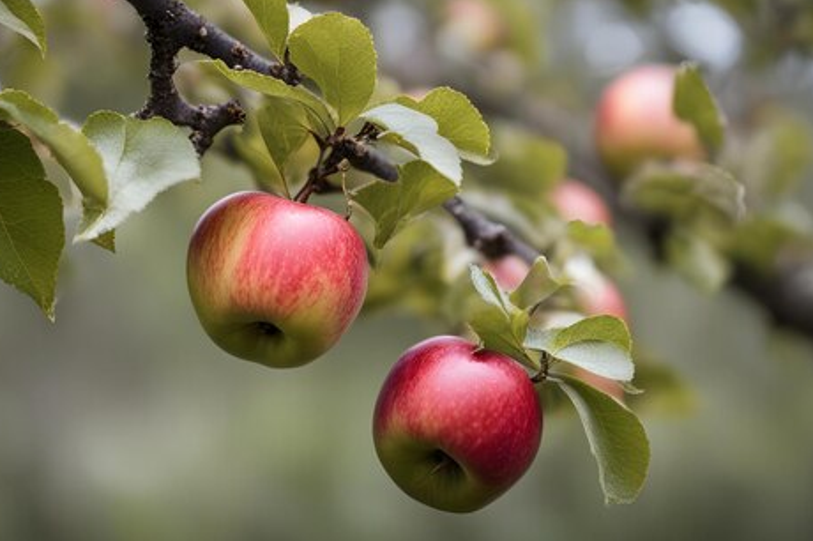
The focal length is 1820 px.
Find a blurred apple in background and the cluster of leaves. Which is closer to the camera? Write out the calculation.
Blurred apple in background: at (642, 121), depth ~ 131.6 cm
Cluster of leaves: at (573, 349), depth ~ 70.9 cm
Compare the depths: 70.9 < 131.6
Answer: cluster of leaves
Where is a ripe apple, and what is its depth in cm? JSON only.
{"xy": [274, 278], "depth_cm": 70.2}
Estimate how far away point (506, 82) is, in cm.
155.1
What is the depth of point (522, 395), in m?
0.728
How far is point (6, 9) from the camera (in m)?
0.713
